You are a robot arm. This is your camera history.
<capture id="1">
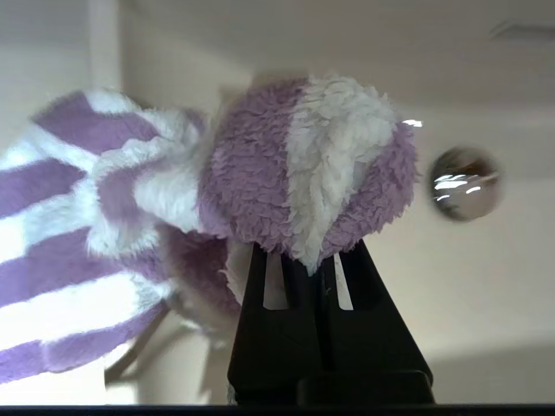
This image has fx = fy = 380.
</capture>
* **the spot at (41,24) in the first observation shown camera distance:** 245 mm
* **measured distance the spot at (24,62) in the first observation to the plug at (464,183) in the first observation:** 365 mm
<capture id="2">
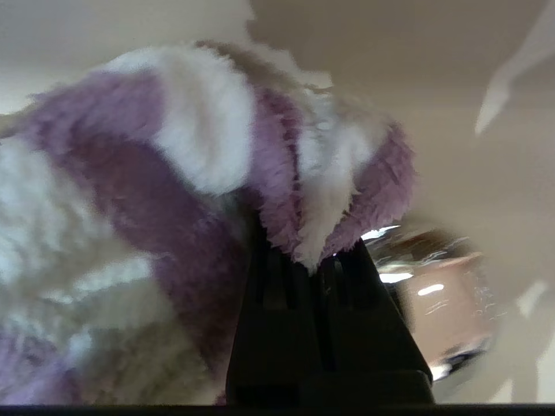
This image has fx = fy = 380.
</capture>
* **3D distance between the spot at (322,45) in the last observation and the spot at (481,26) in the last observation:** 52 mm
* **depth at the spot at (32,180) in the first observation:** 230 mm
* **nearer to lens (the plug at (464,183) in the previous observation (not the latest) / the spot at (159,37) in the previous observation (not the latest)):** The spot at (159,37) in the previous observation (not the latest)
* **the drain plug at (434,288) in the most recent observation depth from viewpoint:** 145 mm
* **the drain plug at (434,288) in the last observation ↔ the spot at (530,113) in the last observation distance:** 72 mm
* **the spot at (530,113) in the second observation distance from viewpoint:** 136 mm
